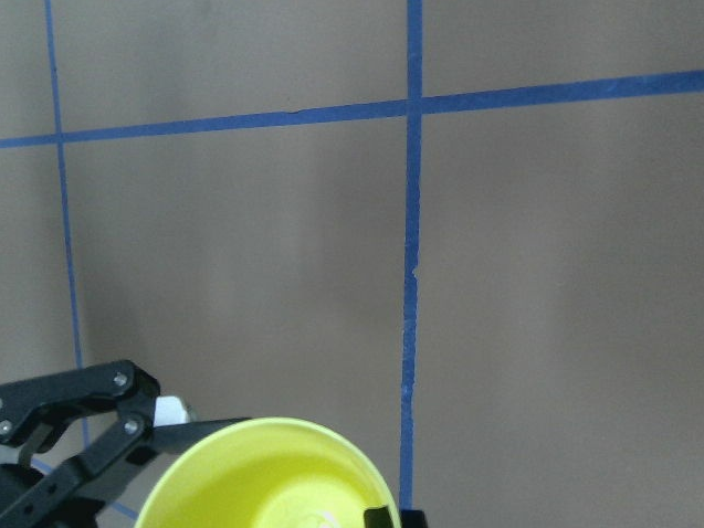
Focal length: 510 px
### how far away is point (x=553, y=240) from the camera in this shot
Depth: 28.3cm.

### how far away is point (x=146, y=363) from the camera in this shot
Depth: 49.6cm.

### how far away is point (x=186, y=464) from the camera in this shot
Depth: 17.2cm.

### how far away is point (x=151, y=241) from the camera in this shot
Depth: 46.4cm.

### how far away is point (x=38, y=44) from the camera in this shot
Depth: 51.6cm.

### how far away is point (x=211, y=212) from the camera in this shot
Depth: 41.9cm.

